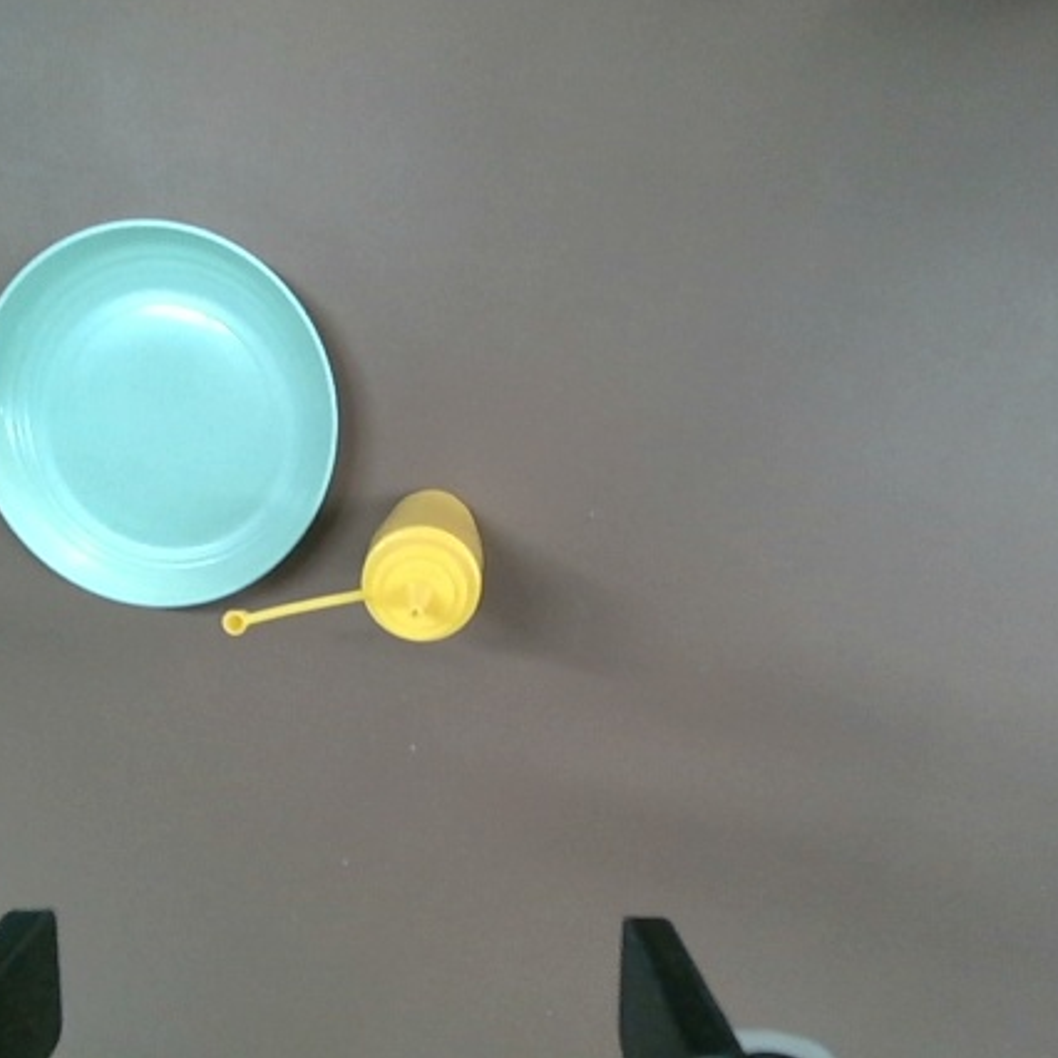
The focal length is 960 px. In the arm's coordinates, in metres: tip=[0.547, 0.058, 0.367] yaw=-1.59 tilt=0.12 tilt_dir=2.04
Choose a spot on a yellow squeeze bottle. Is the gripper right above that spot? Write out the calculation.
Yellow squeeze bottle: at (418, 589)
Going straight down, the gripper lands at: (436, 642)
Error right in the picture: about -0.007 m
Error up in the picture: about 0.022 m
Picture right, in the arm's axes = (cos(yaw), sin(yaw)) = (cos(-1.59), sin(-1.59)) = (-0.019, -1.000)
Picture up, in the arm's axes = (-sin(yaw), cos(yaw)) = (1.000, -0.019)
Move = error right * picture right + error up * picture up = -0.007 * (-0.019, -1.000) + 0.022 * (1.000, -0.019) = (0.022, 0.007) m
Target = tip + move = (0.547, 0.058) + (0.022, 0.007) = (0.569, 0.065) m
Distance to move = sqrt(0.022^2 + 0.007^2) = 0.023 m
Lined up (within 0.02 m)? 0.023 >= 0.02, so no
